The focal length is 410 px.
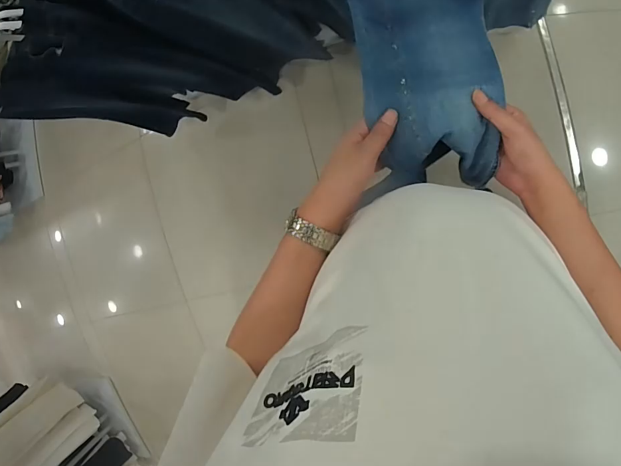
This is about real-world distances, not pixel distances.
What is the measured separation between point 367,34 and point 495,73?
21.0cm

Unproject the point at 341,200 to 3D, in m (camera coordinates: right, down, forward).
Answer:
(0.034, -0.036, 0.450)

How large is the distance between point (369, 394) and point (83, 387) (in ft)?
7.99

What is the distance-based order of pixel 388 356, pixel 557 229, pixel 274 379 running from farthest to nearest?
pixel 557 229 → pixel 274 379 → pixel 388 356

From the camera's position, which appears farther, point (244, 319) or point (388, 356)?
point (244, 319)

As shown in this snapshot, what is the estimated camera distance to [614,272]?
352 millimetres

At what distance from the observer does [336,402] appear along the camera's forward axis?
0.22m

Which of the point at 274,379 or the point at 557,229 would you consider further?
the point at 557,229

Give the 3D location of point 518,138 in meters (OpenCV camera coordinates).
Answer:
(0.227, -0.110, 0.403)

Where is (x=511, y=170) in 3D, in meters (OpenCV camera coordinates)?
(0.230, -0.076, 0.428)

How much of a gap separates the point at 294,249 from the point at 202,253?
138.3 cm

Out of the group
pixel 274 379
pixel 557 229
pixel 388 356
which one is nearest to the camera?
pixel 388 356

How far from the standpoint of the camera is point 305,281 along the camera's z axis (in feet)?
1.46

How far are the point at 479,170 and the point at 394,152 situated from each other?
108mm

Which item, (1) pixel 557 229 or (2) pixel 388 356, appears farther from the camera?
(1) pixel 557 229

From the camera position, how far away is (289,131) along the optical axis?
1569mm

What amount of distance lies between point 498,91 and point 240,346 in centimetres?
41.4

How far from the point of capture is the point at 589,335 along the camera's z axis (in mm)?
241

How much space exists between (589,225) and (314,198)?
318mm

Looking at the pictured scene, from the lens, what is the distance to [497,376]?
0.715 feet

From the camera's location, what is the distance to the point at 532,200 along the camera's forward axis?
0.42m

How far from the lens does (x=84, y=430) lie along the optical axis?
5.704 feet

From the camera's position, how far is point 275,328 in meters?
0.43
